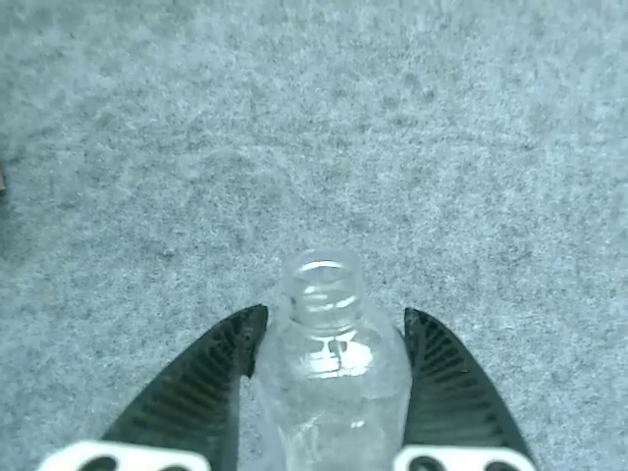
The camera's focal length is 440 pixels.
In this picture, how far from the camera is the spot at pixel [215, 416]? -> roughly 8.6 cm
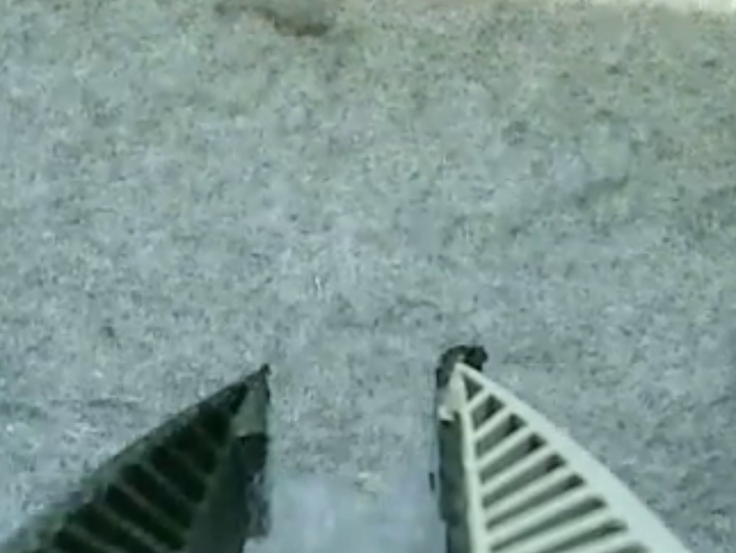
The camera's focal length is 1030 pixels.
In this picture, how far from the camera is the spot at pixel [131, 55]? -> roughly 27.4 cm
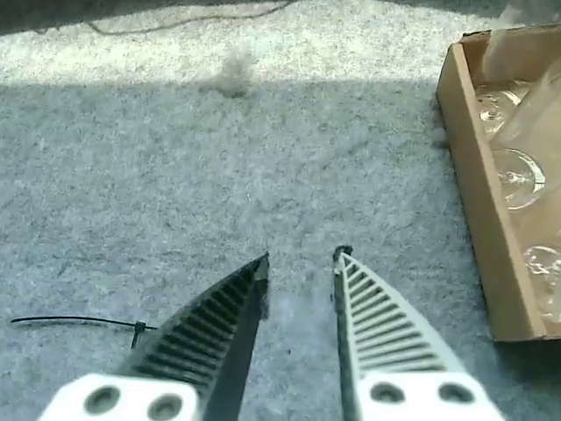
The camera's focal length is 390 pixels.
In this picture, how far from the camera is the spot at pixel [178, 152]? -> roughly 25.2 cm
